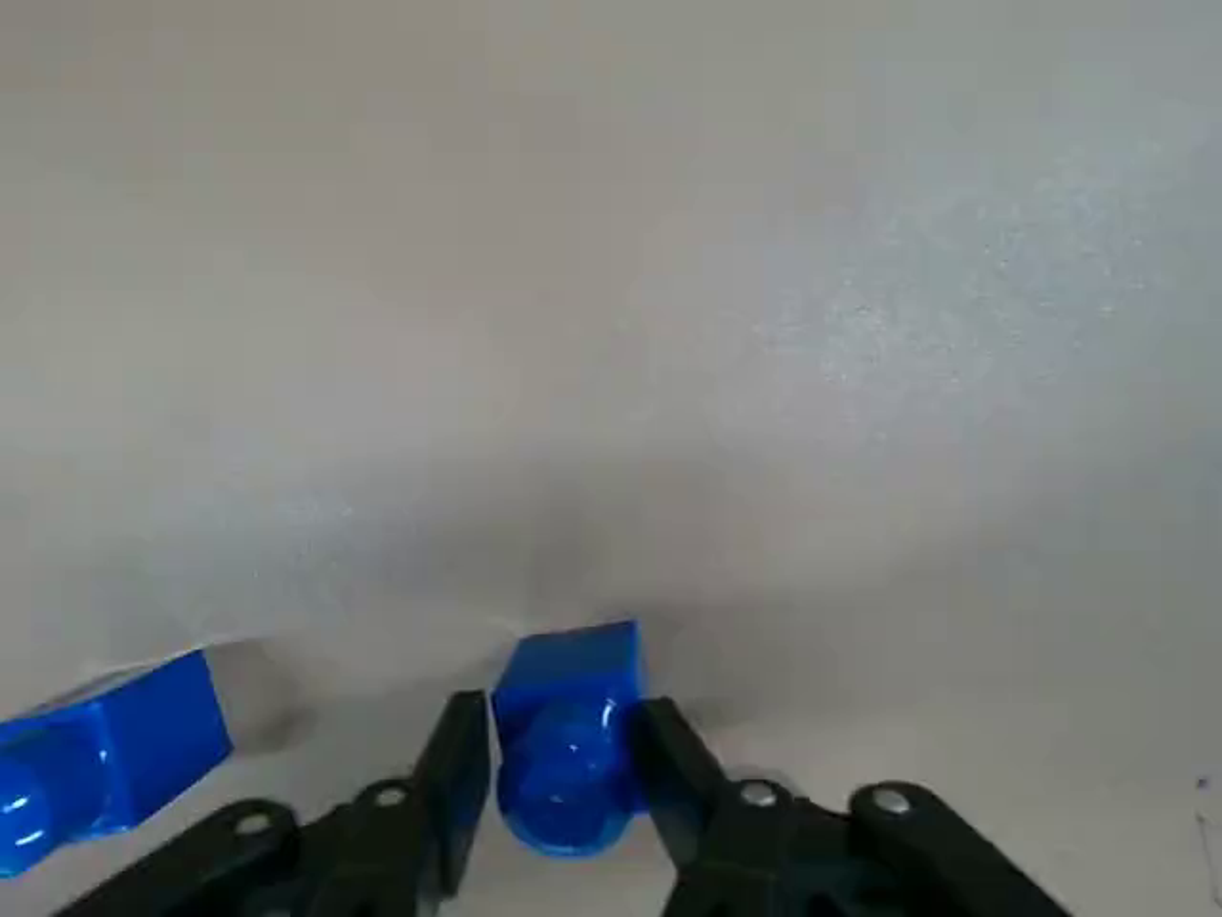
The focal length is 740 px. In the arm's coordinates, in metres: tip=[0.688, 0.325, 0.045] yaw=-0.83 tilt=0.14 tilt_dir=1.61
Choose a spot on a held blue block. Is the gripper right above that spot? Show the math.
Held blue block: pixel (569, 671)
Where the gripper would land: (573, 720)
Gap right in the image ≈ -0.001 m
Gap up in the image ≈ 0.009 m
Image right, in the arm's axes = (cos(yaw), sin(yaw)) = (cos(-0.83), sin(-0.83)) = (0.675, -0.738)
Image up, in the arm's axes = (-sin(yaw), cos(yaw)) = (0.738, 0.675)
Move = gap right × image right + gap up × image up = -0.001 × (0.675, -0.738) + 0.009 × (0.738, 0.675) = (0.006, 0.007) m
Target = tip + move = (0.688, 0.325) + (0.006, 0.007) = (0.694, 0.332) m
Distance to move = √(0.006² + 0.007²) = 0.009 m
Lined up (within 0.02 m)? 0.009 < 0.02, so yes
